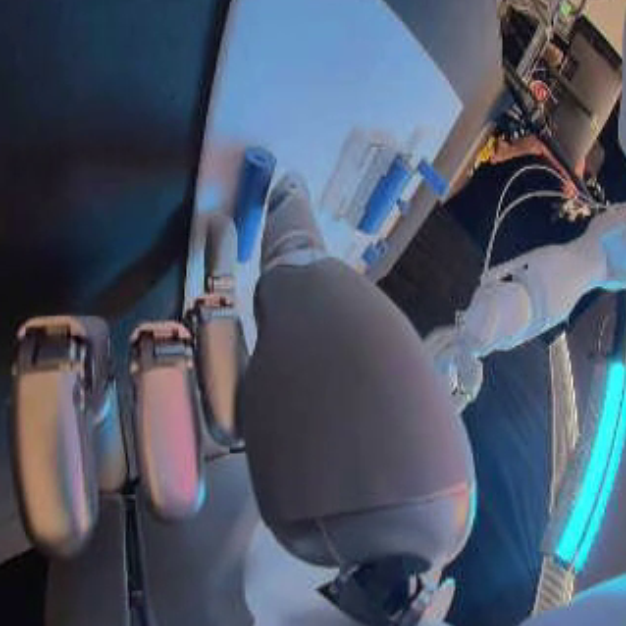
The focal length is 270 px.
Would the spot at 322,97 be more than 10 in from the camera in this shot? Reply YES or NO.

NO

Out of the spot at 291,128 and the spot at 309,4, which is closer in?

the spot at 309,4

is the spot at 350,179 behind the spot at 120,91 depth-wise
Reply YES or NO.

YES

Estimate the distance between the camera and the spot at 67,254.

roughly 2.6 in

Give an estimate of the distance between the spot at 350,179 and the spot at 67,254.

roughly 6.7 in

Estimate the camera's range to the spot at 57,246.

roughly 2.5 in

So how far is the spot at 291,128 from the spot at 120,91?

roughly 3.2 in

